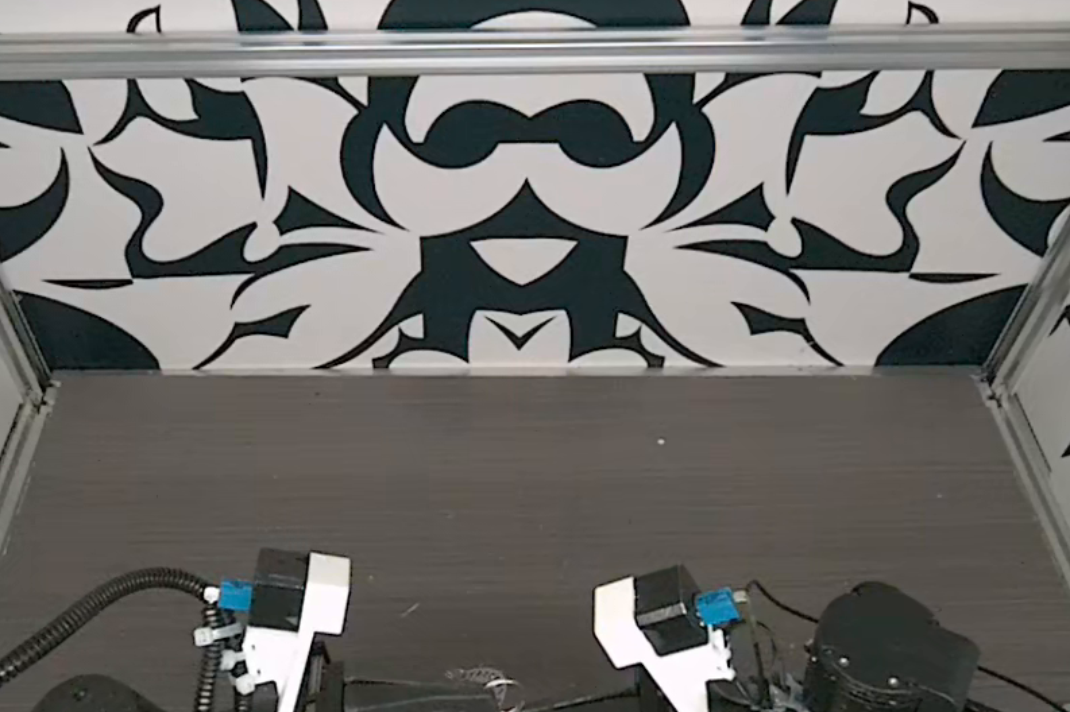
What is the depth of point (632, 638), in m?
0.476
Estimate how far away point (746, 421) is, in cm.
122.6
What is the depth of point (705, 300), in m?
1.204
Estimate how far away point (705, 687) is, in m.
0.527
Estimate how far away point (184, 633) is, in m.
0.494
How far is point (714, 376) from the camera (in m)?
1.261
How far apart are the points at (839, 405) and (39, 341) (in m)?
0.977
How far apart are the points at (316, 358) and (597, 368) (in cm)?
34.5
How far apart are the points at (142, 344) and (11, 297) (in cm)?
15.2
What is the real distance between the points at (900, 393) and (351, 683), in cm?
94.0
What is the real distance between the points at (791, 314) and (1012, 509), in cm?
32.9
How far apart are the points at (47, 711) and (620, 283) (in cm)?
85.5
